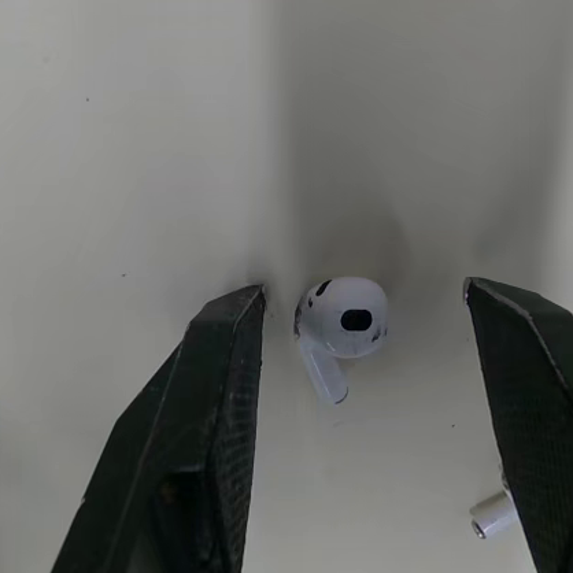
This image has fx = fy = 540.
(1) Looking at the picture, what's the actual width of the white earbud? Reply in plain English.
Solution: I'd say 1.6 centimetres.
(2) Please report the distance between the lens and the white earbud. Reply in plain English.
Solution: Maybe 9.8 centimetres.
